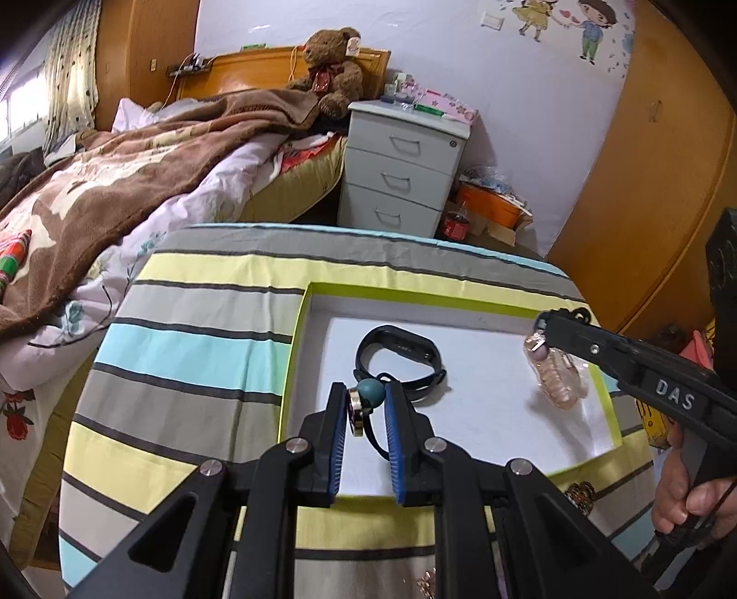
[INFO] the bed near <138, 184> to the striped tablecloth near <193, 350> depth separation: 27.0 cm
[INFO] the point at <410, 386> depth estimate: 18.3 cm
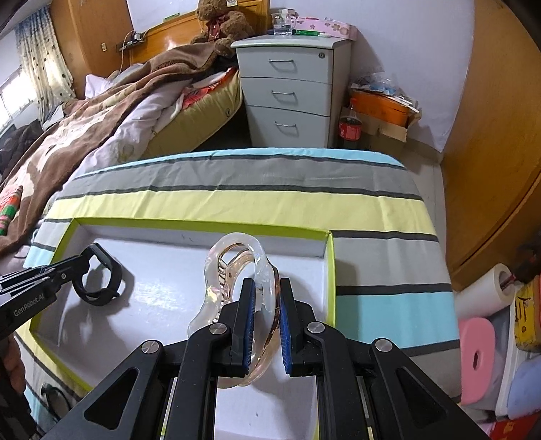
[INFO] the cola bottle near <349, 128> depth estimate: 84.5 cm
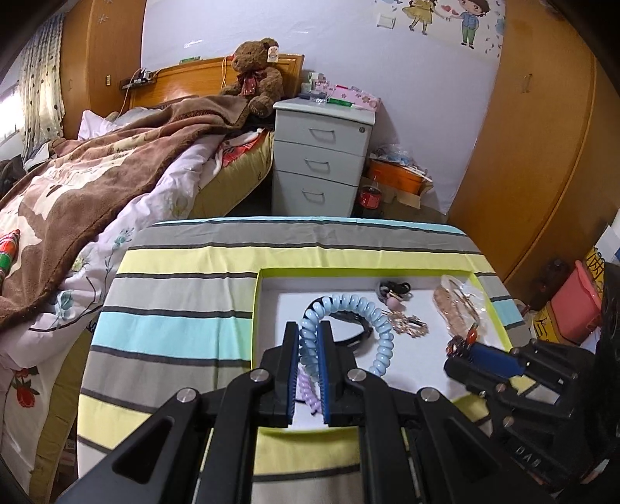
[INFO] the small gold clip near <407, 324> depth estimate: 23.4 cm
